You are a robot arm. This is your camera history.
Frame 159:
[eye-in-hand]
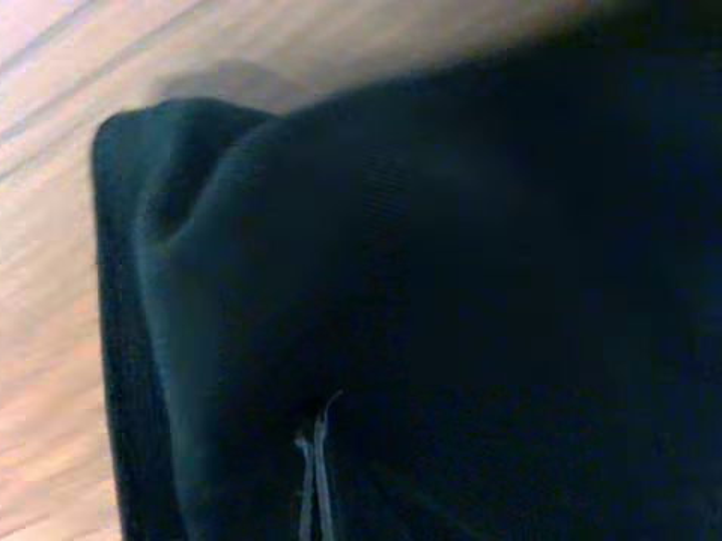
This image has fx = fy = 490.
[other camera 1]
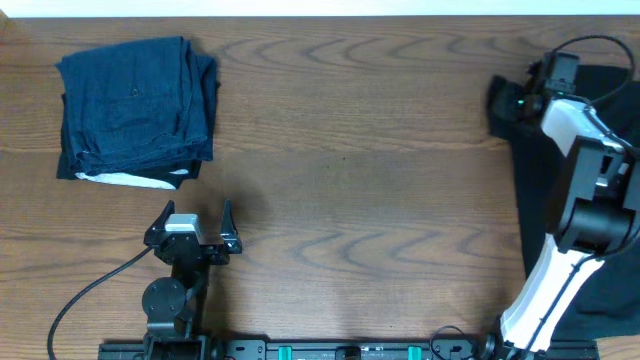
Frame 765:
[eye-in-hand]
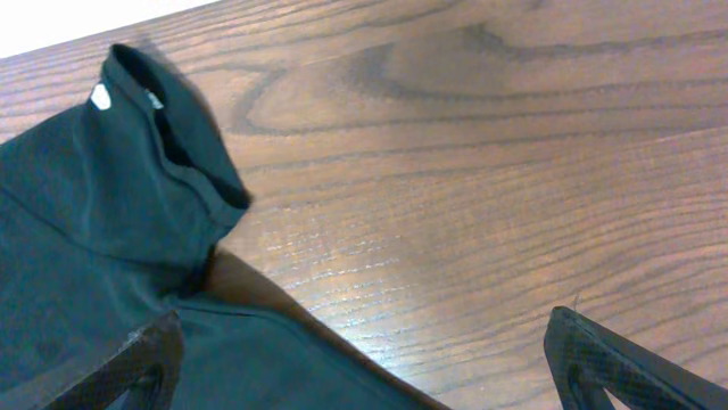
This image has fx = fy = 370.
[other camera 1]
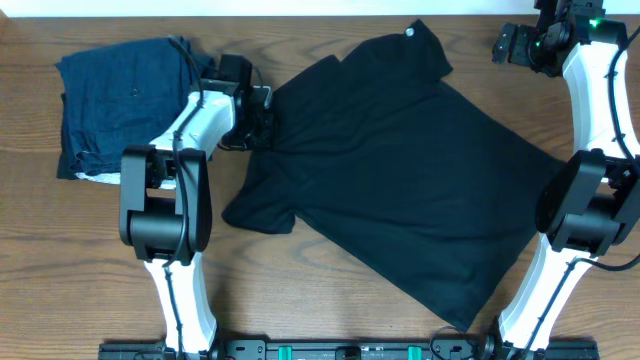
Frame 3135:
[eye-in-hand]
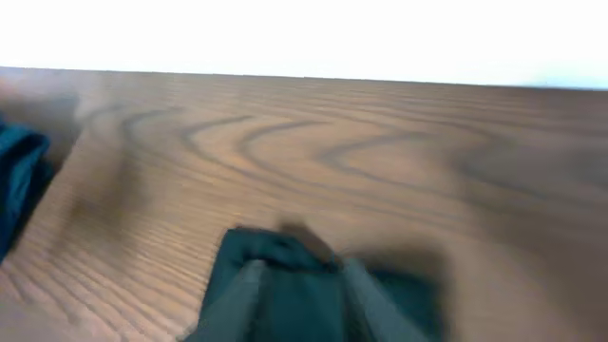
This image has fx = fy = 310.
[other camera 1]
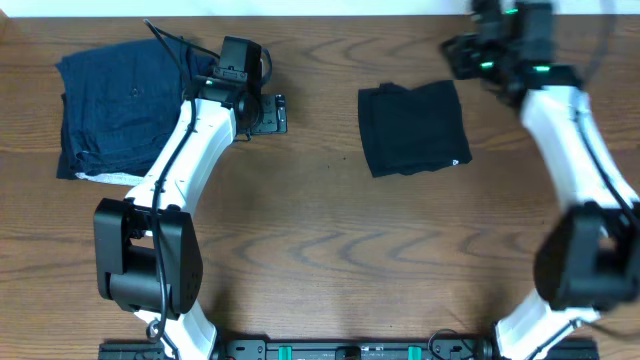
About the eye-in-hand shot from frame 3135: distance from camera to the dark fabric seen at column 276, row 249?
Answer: 29.8 cm
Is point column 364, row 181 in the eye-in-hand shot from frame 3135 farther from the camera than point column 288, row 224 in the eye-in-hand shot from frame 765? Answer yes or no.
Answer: yes
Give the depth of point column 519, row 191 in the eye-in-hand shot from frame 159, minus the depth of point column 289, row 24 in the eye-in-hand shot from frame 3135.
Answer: -20.6 cm
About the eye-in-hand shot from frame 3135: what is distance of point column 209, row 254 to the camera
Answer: 32.9 cm
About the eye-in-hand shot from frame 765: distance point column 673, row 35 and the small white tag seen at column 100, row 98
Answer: 39.0 cm
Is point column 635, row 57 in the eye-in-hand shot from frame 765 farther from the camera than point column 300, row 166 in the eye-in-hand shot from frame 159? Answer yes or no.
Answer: yes
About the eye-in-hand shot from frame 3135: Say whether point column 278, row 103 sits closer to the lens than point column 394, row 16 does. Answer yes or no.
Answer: no
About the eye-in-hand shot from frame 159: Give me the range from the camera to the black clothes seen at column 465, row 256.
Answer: 11.2 cm
